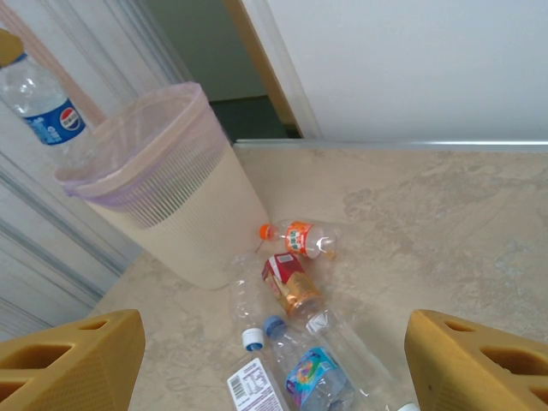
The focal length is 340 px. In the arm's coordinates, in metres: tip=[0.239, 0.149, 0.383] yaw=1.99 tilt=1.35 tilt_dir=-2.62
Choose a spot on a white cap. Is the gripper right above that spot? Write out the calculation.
White cap: at (252, 337)
Spot straight below the gripper: below the image
Error right in the image ≈ -0.180 m
Error up in the image ≈ 0.190 m
Image right, in the arm's axes = (cos(yaw), sin(yaw)) = (cos(1.99), sin(1.99)) = (-0.407, 0.913)
Image up, in the arm's axes = (-sin(yaw), cos(yaw)) = (-0.913, -0.407)
Move = error right × image right + error up × image up = -0.180 × (-0.407, 0.913) + 0.190 × (-0.913, -0.407) = (-0.100, -0.242) m
Target = tip + move = (0.239, 0.149) + (-0.100, -0.242) = (0.139, -0.093) m
Distance to move = √((-0.100)² + (-0.242)²) = 0.262 m
Lined up (within 0.02 m)? 0.262 ≥ 0.02, so no
